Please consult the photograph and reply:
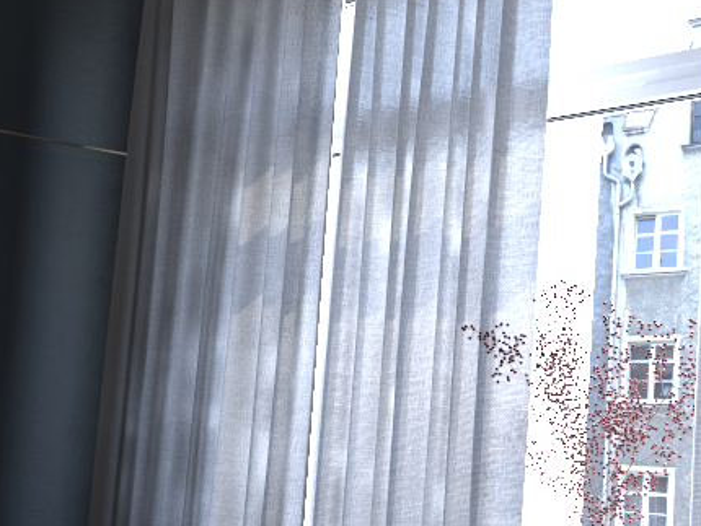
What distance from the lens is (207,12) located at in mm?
4283

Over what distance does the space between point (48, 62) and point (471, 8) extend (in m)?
1.61

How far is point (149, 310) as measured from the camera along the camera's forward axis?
14.0 feet

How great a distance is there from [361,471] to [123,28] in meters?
1.90

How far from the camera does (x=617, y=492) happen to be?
3.36 metres

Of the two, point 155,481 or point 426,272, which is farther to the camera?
point 155,481

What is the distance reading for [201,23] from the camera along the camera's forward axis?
4.28 m

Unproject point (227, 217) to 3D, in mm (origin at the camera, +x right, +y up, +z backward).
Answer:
(-341, 127, -4035)

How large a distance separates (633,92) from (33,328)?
1.95 meters

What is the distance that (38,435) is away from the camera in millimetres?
4349

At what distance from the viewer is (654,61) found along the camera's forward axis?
3.45 m

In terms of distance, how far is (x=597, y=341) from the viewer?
3.47 meters

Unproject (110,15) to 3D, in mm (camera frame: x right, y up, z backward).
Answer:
(-759, 784, -4607)

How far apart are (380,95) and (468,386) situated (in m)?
0.80

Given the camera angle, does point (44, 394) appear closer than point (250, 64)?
No

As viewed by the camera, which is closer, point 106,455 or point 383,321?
point 383,321

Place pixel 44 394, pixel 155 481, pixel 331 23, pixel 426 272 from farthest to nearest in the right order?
pixel 44 394, pixel 155 481, pixel 331 23, pixel 426 272

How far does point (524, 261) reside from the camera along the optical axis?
318cm

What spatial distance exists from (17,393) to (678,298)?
2.03m

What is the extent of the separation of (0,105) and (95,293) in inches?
25.3

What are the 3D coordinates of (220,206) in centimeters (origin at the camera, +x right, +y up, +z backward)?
(-36, 16, -401)

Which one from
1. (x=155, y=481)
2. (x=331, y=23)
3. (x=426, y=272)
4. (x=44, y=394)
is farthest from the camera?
(x=44, y=394)

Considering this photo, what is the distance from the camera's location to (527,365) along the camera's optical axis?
314 cm
